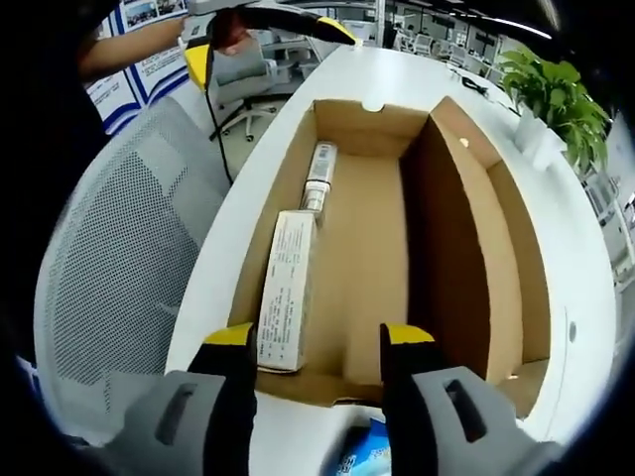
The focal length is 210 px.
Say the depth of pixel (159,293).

~20.8 centimeters

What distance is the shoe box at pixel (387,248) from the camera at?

~21.5 centimeters

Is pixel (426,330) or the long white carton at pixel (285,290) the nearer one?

the long white carton at pixel (285,290)

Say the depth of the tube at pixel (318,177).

~23.0 centimeters

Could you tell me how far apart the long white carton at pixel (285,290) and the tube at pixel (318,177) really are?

~14.2 centimeters

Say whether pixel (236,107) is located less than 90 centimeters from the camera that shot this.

no

